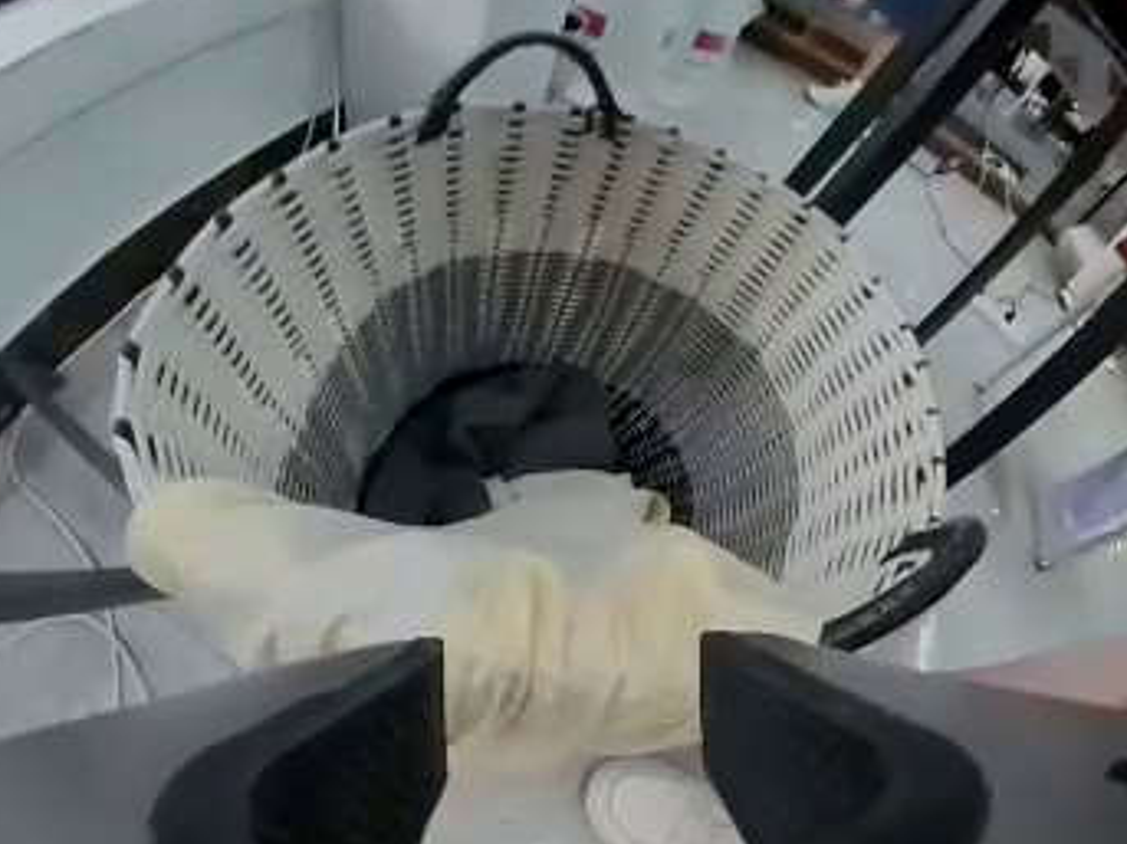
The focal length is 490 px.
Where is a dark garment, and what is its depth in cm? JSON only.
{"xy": [494, 425], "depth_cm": 52.1}
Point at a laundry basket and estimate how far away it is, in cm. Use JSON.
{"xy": [441, 244], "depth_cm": 36.8}
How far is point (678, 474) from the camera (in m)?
0.544
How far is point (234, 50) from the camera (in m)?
0.520
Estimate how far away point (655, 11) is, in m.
0.968
